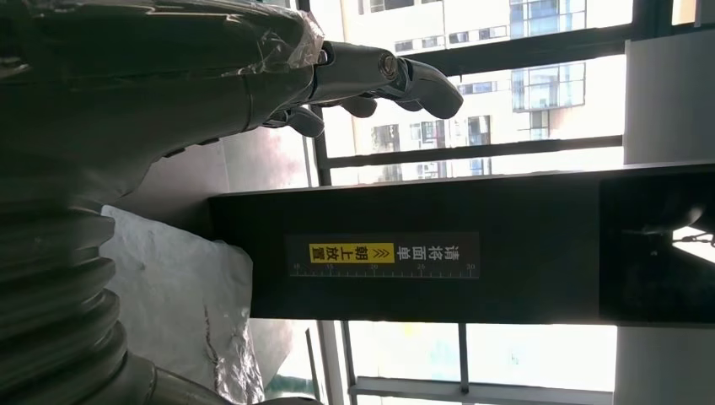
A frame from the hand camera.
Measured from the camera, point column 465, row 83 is 218.3 centimeters away.
